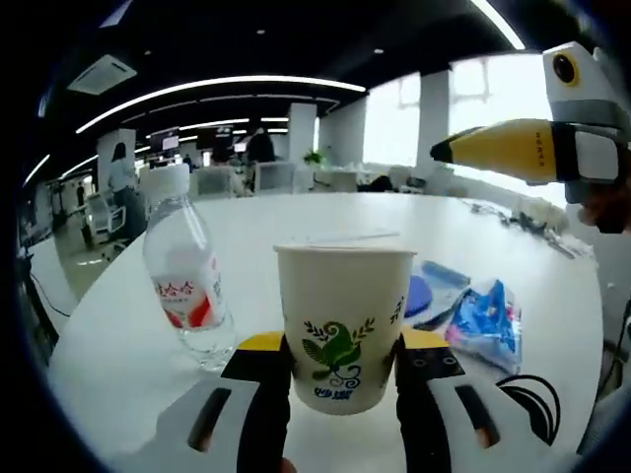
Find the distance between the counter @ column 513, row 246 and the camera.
Maybe 0.490 m.
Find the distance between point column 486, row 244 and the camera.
Maybe 0.489 m.
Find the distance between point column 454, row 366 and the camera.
Maybe 0.061 m.
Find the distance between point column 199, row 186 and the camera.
Maybe 1.837 m.
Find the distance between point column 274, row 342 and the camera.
Maybe 0.089 m.
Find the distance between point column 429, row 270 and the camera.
Maybe 0.320 m.
